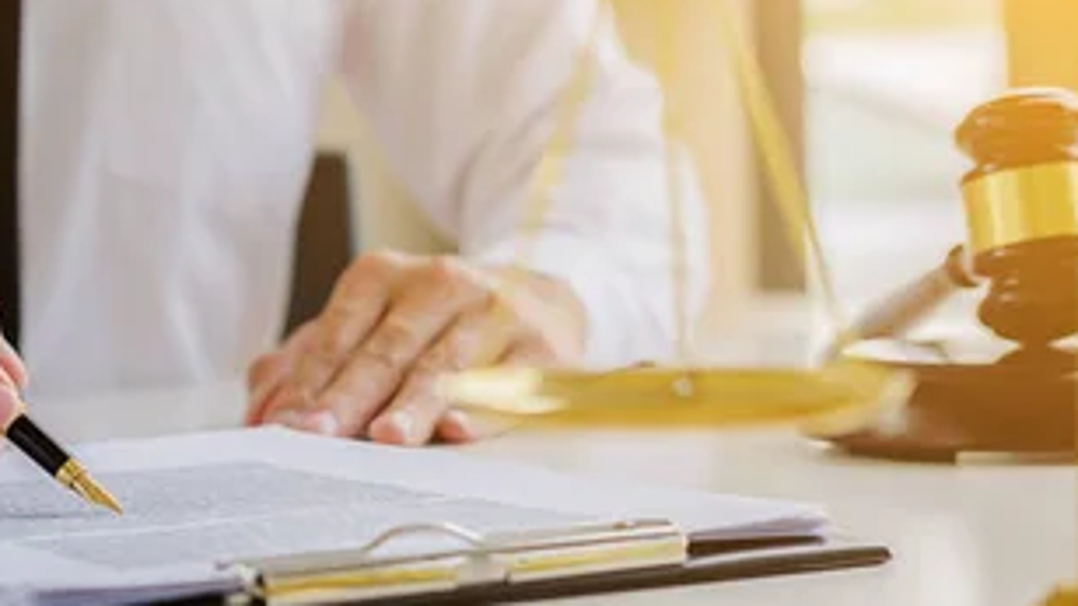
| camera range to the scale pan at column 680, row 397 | 947 millimeters |
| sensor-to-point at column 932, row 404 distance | 1165 millimeters |
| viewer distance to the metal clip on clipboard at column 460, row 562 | 895 millimeters |
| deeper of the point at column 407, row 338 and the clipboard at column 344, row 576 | the point at column 407, row 338 |
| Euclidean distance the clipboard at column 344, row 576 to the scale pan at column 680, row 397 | 122 millimeters |
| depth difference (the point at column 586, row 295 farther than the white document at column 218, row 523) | 492 millimeters |
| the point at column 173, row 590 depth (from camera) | 864 millimeters |
